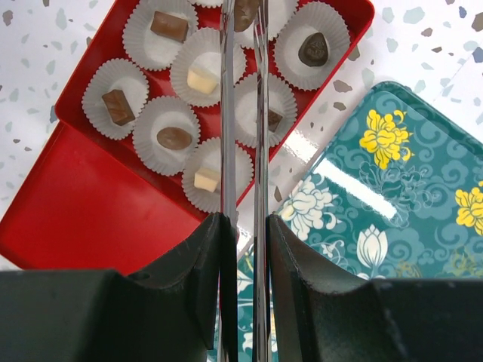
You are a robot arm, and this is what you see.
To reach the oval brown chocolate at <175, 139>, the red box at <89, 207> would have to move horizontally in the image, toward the right.
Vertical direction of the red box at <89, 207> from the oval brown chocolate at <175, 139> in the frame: down
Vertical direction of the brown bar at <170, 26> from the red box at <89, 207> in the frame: up
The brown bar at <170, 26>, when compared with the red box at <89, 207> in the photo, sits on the right.
